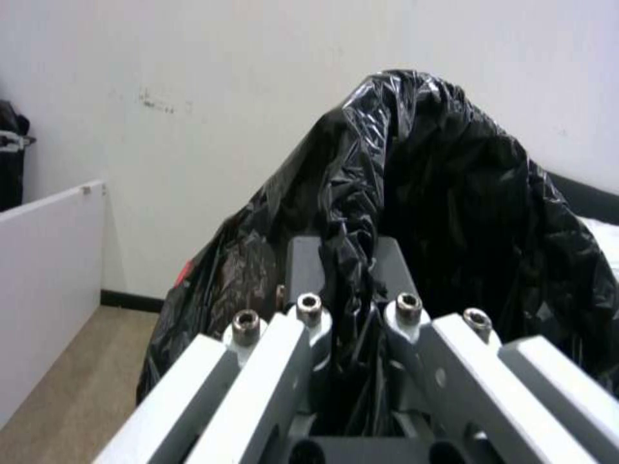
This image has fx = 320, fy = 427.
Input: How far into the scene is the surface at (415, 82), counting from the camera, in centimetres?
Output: 15.8 cm
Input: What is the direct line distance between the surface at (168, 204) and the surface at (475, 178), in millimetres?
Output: 1282 mm
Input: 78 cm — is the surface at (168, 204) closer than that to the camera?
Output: No
